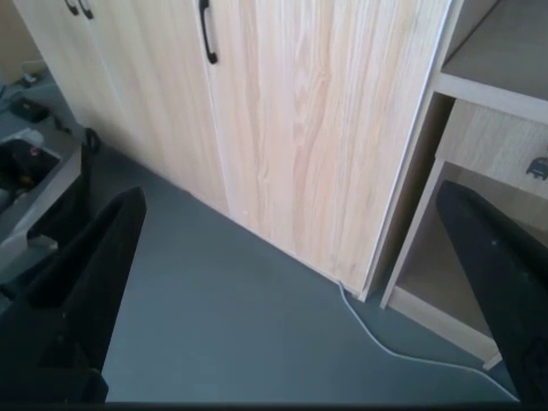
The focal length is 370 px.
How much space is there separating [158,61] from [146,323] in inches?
25.03

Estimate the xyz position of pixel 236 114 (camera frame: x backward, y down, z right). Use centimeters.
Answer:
(-73.8, -17.9, -7.4)

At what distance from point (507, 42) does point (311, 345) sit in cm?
71.4

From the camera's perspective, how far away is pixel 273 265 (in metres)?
1.031

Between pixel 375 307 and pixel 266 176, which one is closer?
pixel 266 176

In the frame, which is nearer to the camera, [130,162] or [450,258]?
[450,258]

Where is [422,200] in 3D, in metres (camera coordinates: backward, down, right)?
(-0.660, -0.008, 0.258)

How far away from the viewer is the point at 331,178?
2.341 feet

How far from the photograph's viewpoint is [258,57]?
2.024 ft

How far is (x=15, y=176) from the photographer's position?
97.7cm

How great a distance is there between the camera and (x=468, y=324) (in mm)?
838

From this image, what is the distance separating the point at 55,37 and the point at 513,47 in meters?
1.018

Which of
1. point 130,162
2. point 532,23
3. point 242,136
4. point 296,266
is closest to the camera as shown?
point 532,23

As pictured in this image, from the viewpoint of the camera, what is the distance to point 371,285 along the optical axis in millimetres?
900

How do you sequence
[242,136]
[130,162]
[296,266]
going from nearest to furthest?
[242,136] < [296,266] < [130,162]

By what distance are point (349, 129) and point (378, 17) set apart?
0.178m

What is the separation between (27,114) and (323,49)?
1231mm

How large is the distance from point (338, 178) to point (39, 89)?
133.5 cm

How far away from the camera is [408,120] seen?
0.549 metres

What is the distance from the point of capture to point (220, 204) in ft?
3.379

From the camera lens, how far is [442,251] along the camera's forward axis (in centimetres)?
94.8

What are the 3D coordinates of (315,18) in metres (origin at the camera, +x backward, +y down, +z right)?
(-0.521, -0.257, 0.057)

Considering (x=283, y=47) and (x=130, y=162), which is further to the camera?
(x=130, y=162)
